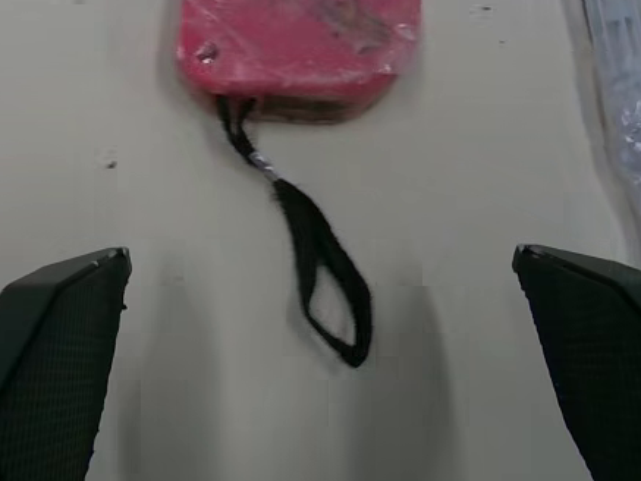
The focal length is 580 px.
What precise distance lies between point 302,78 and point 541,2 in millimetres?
81

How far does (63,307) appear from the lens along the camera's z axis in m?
0.072

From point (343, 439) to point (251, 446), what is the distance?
19 millimetres

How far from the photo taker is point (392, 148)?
0.464ft

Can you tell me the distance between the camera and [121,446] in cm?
11.2

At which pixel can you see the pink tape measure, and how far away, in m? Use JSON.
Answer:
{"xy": [297, 10], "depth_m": 0.135}

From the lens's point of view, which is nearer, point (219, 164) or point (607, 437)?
point (607, 437)

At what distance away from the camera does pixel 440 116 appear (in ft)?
0.483

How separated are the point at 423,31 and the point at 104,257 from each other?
4.20 inches

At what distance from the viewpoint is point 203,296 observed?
12.4cm

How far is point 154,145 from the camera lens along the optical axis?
13.4cm

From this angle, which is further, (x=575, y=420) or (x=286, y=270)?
(x=286, y=270)

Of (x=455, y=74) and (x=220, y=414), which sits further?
(x=455, y=74)

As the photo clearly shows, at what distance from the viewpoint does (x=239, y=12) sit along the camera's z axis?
0.437ft

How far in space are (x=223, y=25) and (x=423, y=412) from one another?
0.097m

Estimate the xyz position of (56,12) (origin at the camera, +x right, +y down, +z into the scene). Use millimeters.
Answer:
(-69, -59, 142)

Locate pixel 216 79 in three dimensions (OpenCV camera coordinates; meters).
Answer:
(-0.024, -0.037, 0.128)

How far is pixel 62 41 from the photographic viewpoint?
0.139 metres
